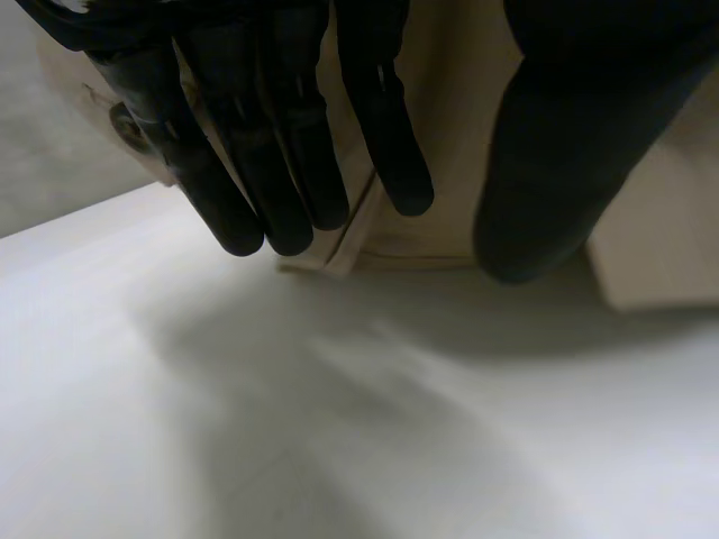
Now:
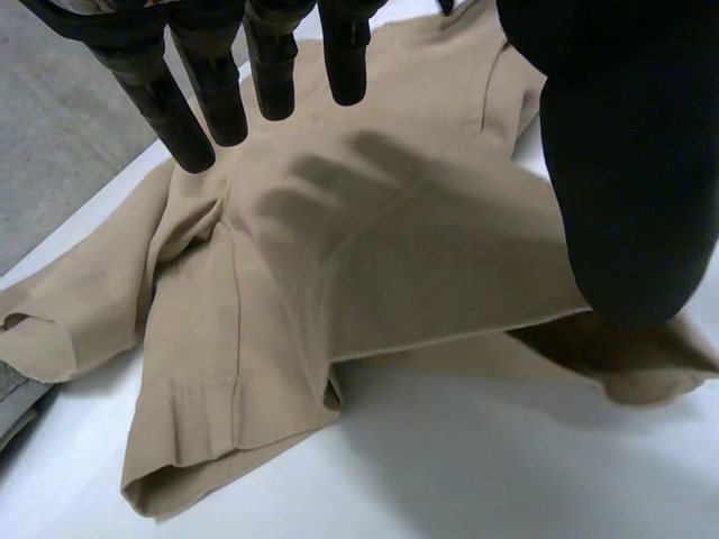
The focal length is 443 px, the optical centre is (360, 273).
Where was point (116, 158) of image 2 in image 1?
[40, 208]
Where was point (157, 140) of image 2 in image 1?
[102, 203]
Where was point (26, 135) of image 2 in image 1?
out of view
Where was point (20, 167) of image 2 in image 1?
out of view
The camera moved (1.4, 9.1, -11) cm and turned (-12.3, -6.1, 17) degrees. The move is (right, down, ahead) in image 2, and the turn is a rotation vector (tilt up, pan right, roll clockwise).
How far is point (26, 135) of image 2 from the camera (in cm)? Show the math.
In image 1: out of view, so can't triangulate
Estimated depth ≈ 60.2 cm
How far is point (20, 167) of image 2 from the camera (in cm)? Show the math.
In image 1: out of view, so can't triangulate
Estimated depth ≈ 60.7 cm
